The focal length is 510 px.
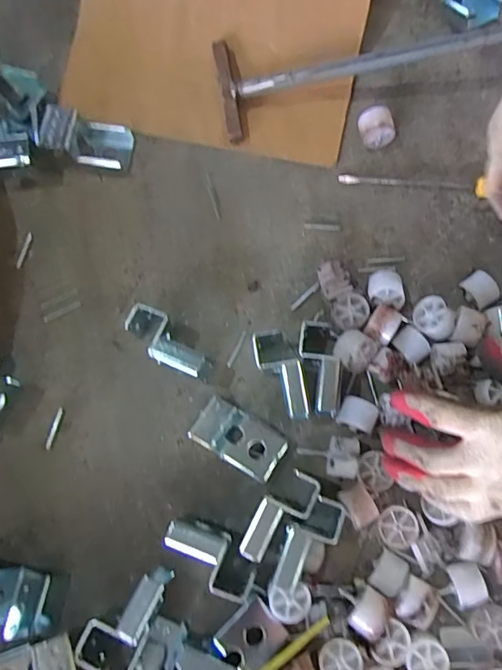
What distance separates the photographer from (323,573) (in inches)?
17.25

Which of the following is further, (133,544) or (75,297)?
(75,297)

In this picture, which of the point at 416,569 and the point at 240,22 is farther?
the point at 240,22

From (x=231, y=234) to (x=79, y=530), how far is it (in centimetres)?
31.5

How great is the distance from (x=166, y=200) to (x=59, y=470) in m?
0.28

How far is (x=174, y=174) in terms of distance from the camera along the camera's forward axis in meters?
0.55

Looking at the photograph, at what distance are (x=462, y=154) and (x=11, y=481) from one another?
0.55 meters

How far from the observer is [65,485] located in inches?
18.78

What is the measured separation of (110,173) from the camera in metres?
0.55

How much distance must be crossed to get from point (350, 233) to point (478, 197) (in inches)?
5.52

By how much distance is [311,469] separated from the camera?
0.47m

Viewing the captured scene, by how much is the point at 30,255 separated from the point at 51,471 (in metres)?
0.22

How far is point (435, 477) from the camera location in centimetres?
36.8

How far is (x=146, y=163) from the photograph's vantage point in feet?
1.80

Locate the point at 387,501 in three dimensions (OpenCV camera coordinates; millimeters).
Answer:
(125, 151, 446)

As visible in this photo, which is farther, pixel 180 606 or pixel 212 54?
pixel 212 54

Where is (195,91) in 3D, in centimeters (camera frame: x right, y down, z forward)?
(-5.8, -26.1, 56.0)

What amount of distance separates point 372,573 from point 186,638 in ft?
0.55

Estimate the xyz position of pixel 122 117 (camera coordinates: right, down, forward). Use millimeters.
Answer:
(-133, -229, 557)

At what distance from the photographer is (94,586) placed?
446mm

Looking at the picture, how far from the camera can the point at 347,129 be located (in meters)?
0.54
